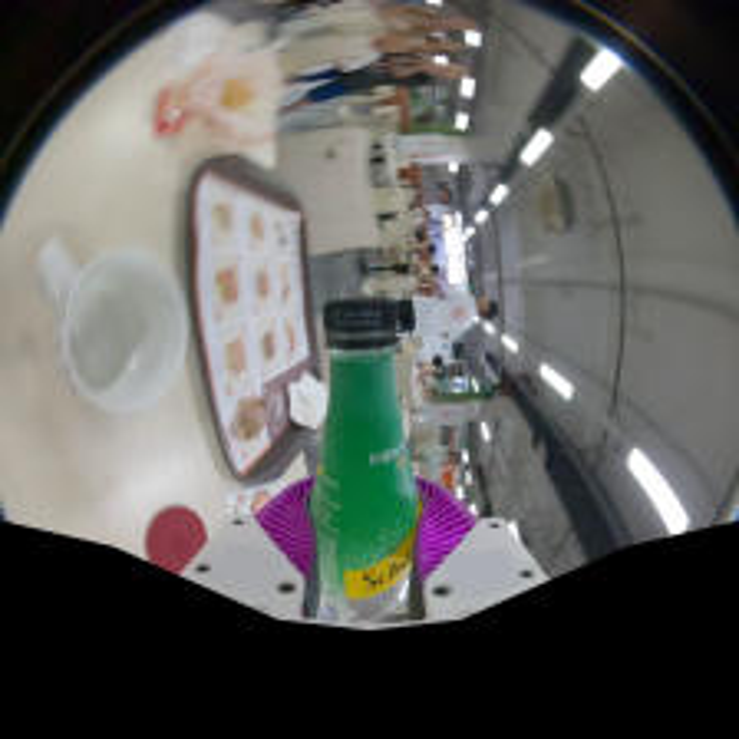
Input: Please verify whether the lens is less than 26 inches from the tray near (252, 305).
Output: yes
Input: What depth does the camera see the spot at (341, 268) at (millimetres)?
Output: about 3275 millimetres
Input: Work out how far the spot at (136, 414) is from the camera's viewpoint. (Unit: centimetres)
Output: about 17.7 centimetres
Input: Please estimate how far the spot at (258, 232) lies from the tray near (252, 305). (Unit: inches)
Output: about 4.3 inches
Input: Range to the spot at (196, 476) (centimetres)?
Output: about 24.1 centimetres
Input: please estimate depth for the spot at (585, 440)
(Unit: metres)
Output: about 3.576 metres
